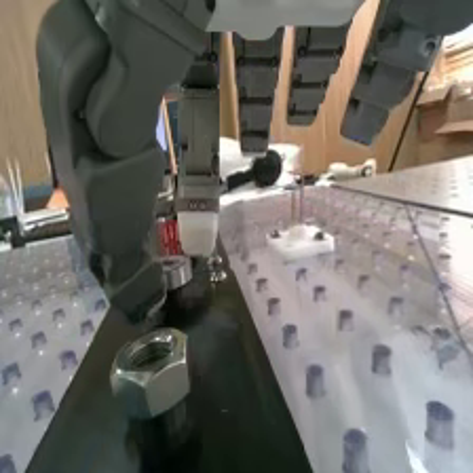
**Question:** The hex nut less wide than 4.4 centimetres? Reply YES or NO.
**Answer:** YES

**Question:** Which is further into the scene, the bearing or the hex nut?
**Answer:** the bearing

